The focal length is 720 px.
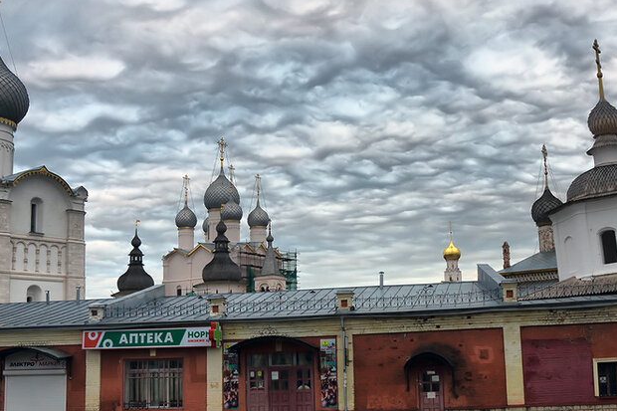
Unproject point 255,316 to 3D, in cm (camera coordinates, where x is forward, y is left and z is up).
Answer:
(2664, 192, -411)

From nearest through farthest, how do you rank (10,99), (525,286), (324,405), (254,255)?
(324,405) < (525,286) < (10,99) < (254,255)

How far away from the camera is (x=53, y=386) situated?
90.0ft

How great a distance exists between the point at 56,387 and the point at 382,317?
12.4 m

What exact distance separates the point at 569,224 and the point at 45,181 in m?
34.3

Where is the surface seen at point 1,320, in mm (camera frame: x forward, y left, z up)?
(31098, 12661, -4838)

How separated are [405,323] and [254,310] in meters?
6.23

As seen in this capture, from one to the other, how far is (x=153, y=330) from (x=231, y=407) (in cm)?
396

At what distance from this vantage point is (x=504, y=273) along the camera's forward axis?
4017 cm

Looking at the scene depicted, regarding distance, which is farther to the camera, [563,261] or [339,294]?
[563,261]

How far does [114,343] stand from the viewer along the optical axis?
2667 cm

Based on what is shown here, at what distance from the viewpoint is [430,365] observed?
24.2 metres

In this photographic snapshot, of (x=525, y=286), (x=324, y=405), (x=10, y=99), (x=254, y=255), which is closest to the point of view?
(x=324, y=405)

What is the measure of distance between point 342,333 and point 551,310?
719cm

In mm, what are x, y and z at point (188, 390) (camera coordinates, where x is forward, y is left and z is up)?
(26121, 4255, -6652)

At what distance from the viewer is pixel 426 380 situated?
953 inches

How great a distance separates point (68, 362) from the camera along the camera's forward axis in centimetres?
2735

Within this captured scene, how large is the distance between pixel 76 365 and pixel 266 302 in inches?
289

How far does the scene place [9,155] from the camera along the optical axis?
164ft

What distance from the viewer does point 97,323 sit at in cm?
2759

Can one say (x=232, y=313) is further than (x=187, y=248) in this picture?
No

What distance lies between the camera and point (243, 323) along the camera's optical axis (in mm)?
26224
